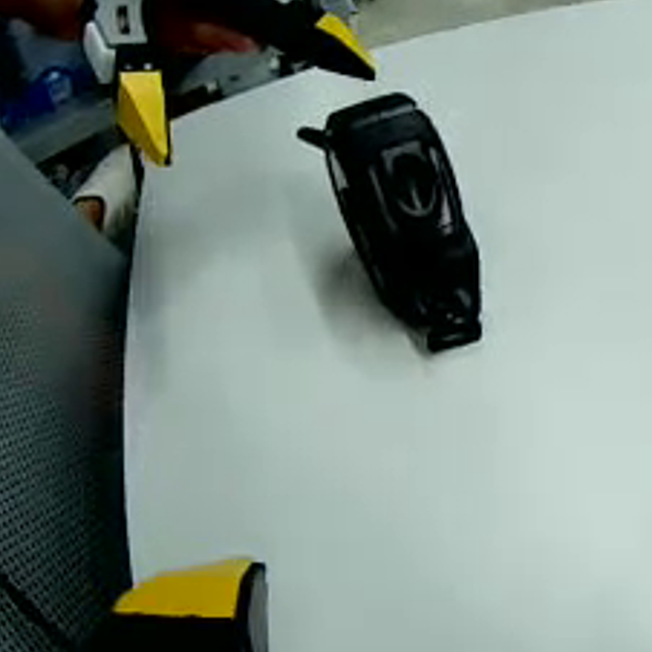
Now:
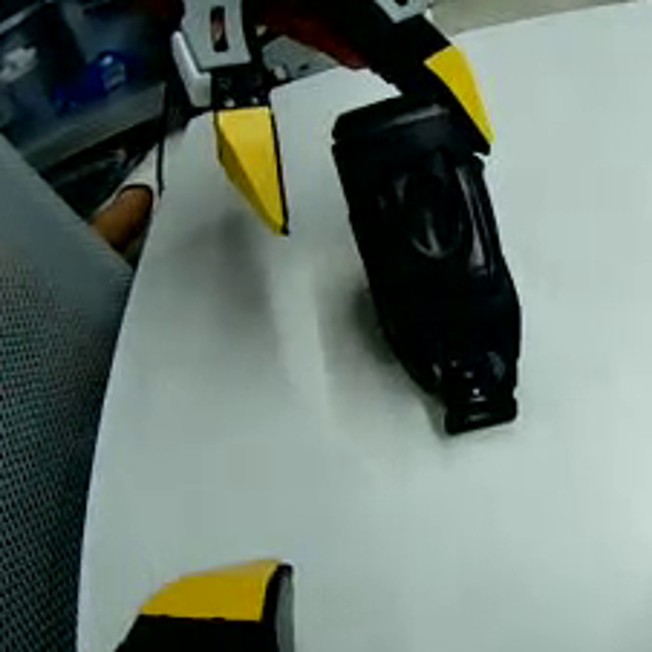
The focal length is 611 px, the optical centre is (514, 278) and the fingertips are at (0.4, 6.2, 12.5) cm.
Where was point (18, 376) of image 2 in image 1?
[34, 357]
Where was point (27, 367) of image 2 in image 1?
[41, 349]
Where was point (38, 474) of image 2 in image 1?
[62, 443]
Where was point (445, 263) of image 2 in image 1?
[424, 221]
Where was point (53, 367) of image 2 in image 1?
[66, 348]
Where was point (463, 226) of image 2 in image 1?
[436, 192]
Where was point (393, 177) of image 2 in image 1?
[383, 155]
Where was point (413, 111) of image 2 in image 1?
[393, 107]
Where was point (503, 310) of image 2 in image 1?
[466, 259]
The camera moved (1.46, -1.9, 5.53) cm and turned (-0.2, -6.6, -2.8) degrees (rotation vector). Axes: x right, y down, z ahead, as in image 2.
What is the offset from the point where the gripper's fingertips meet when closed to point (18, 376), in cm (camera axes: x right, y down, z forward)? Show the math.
Match in image 1: (34, 357)
Lens distortion: too large to triangulate
Depth ≈ 19.3 cm
Right of the camera ≈ -21.0 cm
Down from the camera ≈ 4.2 cm
From the fingertips = (right, down, depth) − fingertips = (-21.0, 4.2, 19.3) − (0.4, 6.2, 12.5) = (-21.4, -2.0, 6.8) cm
Between the fingers? no
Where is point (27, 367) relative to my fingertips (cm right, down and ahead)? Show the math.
Match in image 1: (41, 349)
Lens distortion: too large to triangulate
Depth ≈ 20.0 cm
Right of the camera ≈ -21.1 cm
Down from the camera ≈ 3.9 cm
From the fingertips = (right, down, depth) − fingertips = (-21.1, 3.9, 20.0) − (0.4, 6.2, 12.5) = (-21.5, -2.3, 7.5) cm
Between the fingers? no
